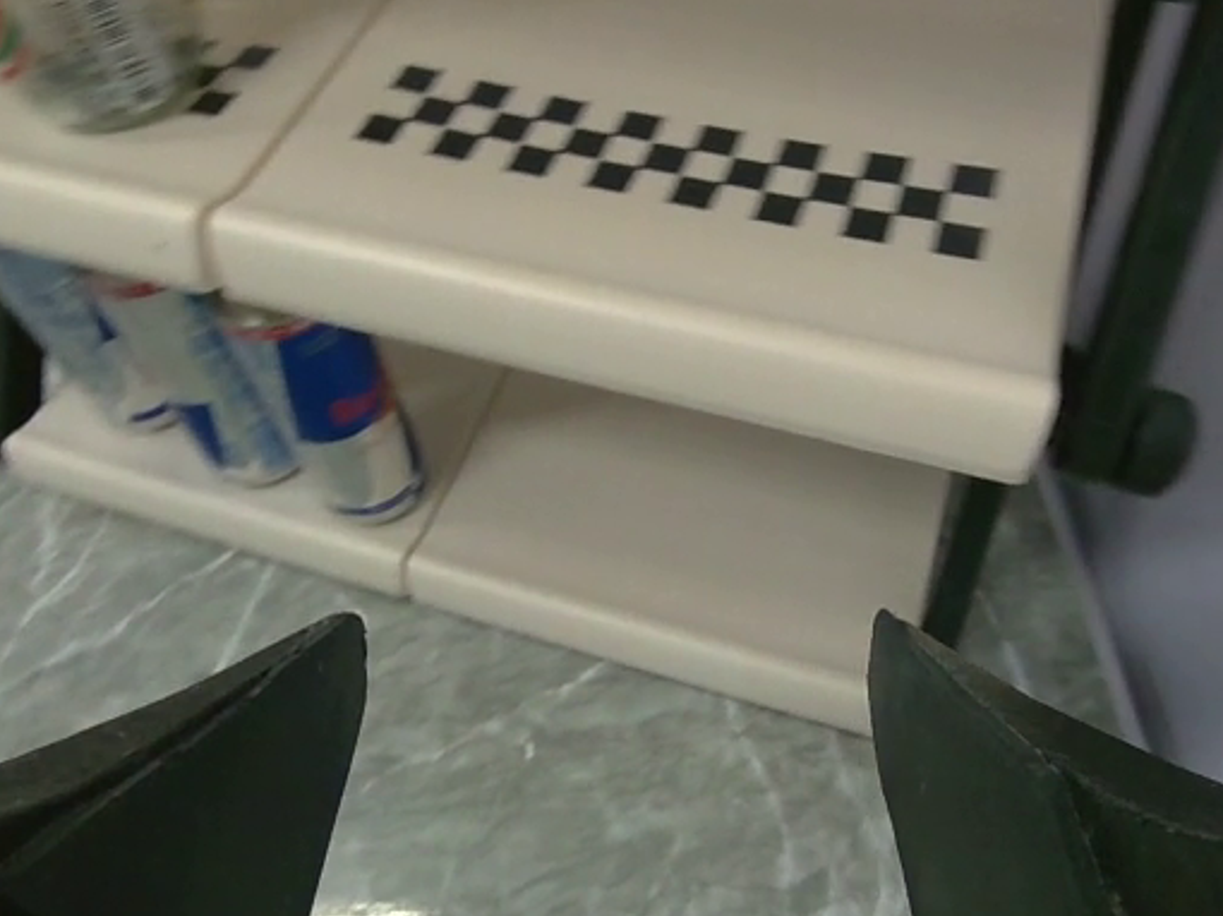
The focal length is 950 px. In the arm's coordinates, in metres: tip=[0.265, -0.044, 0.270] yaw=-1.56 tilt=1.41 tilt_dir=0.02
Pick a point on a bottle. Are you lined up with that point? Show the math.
Bottle: pixel (111, 25)
Spot straight below the gripper: (674, 906)
Gap right in the picture ≈ -0.148 m
Gap up in the picture ≈ 0.195 m
Picture right, in the arm's axes = (cos(yaw), sin(yaw)) = (cos(-1.56), sin(-1.56)) = (0.011, -1.000)
Picture up, in the arm's axes = (-sin(yaw), cos(yaw)) = (1.000, 0.011)
Move = gap right × picture right + gap up × picture up = -0.148 × (0.011, -1.000) + 0.195 × (1.000, 0.011) = (0.193, 0.150) m
Goal = tip + move = (0.265, -0.044) + (0.193, 0.150) = (0.458, 0.106) m
Length of the move = √(0.193² + 0.150²) = 0.244 m
Lined up (within 0.02 m)? 0.244 ≥ 0.02, so no
